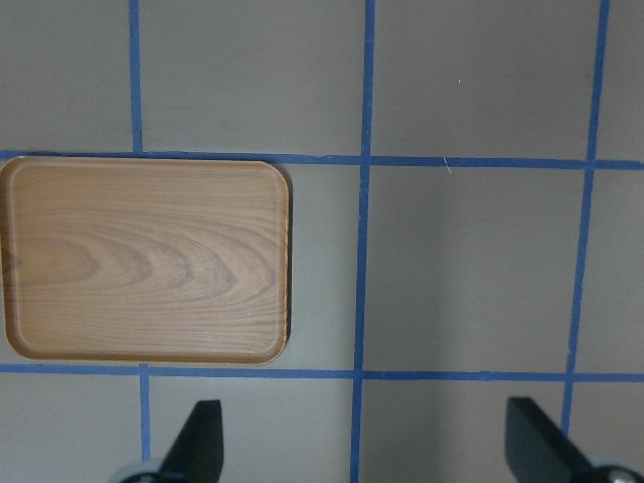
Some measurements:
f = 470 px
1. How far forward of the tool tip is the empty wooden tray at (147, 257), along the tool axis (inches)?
Roughly 13.9 inches ahead of the tips.
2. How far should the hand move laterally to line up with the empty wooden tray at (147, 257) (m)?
Best guess: 0.210 metres to the left.
